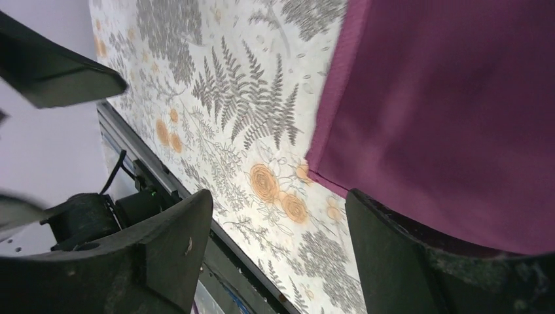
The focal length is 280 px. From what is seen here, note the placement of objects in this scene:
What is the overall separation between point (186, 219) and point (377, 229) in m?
0.072

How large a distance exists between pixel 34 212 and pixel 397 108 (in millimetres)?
183

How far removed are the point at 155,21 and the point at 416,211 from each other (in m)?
0.344

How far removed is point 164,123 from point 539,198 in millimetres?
394

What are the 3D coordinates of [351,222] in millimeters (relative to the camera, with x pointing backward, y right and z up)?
(-140, 35, -31)

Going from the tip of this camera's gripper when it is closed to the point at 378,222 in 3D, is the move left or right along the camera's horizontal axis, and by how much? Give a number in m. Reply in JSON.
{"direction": "right", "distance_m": 0.036}

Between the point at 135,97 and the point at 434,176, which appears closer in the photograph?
the point at 434,176

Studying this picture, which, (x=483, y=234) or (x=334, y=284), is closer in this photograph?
(x=483, y=234)

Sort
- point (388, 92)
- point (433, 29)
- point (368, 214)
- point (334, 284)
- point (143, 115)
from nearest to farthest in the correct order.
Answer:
point (368, 214) → point (433, 29) → point (388, 92) → point (334, 284) → point (143, 115)

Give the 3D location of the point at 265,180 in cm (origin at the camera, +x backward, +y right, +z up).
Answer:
(-27.2, -1.4, -2.0)

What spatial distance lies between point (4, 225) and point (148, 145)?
1.202 ft

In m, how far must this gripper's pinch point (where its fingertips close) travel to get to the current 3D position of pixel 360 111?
0.077

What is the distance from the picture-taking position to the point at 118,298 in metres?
0.065

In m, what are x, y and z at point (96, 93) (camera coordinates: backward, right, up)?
(-0.179, -0.117, 0.043)

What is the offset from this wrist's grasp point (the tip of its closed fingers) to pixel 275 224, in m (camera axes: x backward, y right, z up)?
(-0.133, -0.004, -0.046)

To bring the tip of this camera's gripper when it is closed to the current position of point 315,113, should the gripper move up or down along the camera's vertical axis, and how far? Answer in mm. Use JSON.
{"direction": "up", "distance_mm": 53}

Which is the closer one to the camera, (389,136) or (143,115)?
(389,136)

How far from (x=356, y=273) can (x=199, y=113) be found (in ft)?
0.756

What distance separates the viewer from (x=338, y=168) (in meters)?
0.204

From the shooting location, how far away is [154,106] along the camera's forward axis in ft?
1.330

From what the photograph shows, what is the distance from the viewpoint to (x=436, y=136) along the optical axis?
15.3cm

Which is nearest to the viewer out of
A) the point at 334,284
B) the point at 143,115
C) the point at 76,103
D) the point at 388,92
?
the point at 388,92

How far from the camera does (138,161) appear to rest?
508 millimetres

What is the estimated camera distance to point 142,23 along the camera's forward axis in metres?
0.358

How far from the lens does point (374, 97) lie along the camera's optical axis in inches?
6.70

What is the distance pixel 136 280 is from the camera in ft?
0.239

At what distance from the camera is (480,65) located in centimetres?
13.1
